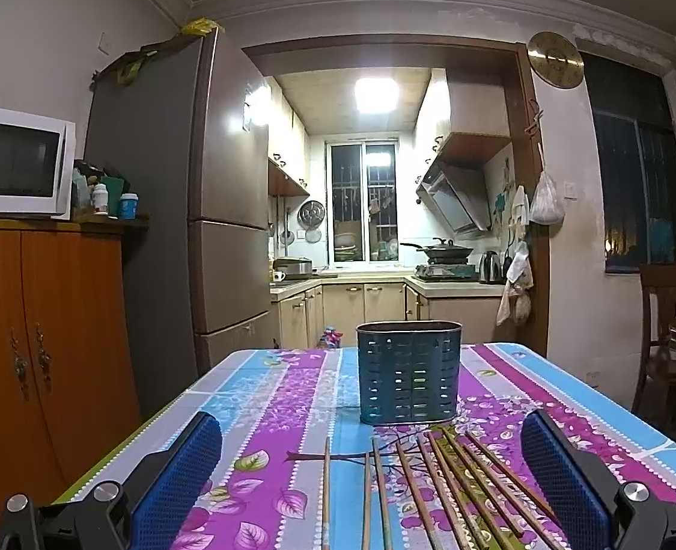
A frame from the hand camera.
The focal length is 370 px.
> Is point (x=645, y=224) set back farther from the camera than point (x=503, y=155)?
No.
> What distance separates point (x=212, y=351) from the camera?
110 centimetres, roughly.
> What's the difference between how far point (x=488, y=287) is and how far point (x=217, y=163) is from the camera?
Estimated 83 centimetres.
